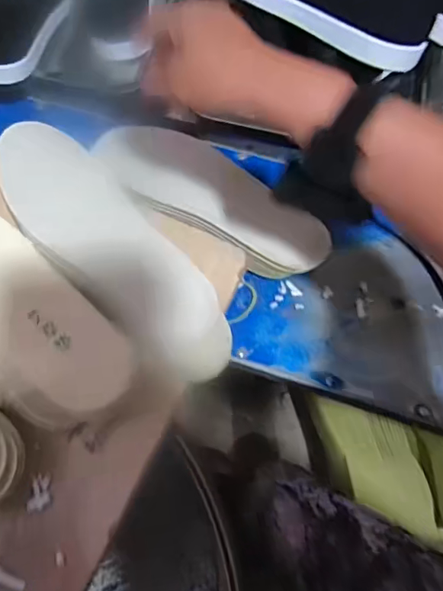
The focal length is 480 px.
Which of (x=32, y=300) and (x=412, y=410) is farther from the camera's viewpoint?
(x=412, y=410)

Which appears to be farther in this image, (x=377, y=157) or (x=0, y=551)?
(x=0, y=551)

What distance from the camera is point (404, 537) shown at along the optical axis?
46.8 centimetres

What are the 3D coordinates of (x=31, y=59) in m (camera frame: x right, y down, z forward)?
(-0.221, -0.272, 0.538)

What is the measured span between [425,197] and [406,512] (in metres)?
0.685

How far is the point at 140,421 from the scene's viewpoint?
398 mm

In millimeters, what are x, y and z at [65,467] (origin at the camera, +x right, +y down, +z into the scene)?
(-125, 137, 373)

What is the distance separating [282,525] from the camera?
0.486 m

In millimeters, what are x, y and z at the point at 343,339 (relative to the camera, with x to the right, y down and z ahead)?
(116, 43, 488)

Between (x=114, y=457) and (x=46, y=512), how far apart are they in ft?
0.210

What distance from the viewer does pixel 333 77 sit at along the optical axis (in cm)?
29.3

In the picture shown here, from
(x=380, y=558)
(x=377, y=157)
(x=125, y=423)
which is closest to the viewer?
(x=377, y=157)

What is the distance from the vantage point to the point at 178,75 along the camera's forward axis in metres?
0.326

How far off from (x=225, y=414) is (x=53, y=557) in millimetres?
670

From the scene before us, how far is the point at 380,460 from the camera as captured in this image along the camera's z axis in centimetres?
84.8

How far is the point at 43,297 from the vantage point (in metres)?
0.367

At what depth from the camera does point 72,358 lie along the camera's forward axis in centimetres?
34.7

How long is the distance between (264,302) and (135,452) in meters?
0.200

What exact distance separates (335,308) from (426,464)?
48.9 centimetres

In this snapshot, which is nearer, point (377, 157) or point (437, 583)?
point (377, 157)

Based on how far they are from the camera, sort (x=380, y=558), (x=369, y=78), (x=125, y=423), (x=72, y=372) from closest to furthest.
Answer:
1. (x=72, y=372)
2. (x=125, y=423)
3. (x=380, y=558)
4. (x=369, y=78)

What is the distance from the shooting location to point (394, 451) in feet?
2.813

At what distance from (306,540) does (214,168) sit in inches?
14.85
